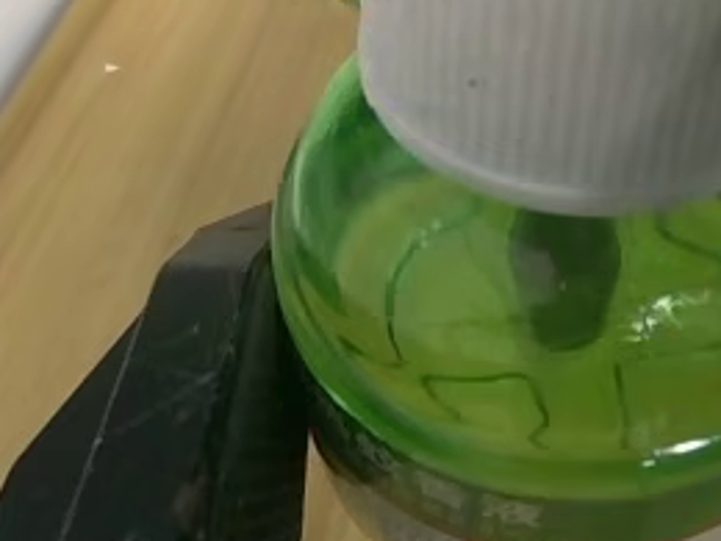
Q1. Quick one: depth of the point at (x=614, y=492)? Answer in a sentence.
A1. The distance between the camera and the point at (x=614, y=492) comes out to 2.7 inches.

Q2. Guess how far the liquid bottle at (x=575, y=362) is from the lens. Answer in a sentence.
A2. From the lens, the liquid bottle at (x=575, y=362) is about 2.6 inches away.

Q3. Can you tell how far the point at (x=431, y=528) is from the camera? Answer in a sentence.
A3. The camera sees the point at (x=431, y=528) at a depth of 3.0 inches.

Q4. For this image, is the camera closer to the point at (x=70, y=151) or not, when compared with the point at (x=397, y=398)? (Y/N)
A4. N.

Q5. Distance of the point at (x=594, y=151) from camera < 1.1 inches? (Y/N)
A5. N.

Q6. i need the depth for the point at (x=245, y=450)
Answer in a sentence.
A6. Measured from the camera, the point at (x=245, y=450) is 2.7 inches away.

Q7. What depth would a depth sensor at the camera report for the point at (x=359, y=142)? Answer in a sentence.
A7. The camera is separated from the point at (x=359, y=142) by 2.8 inches.

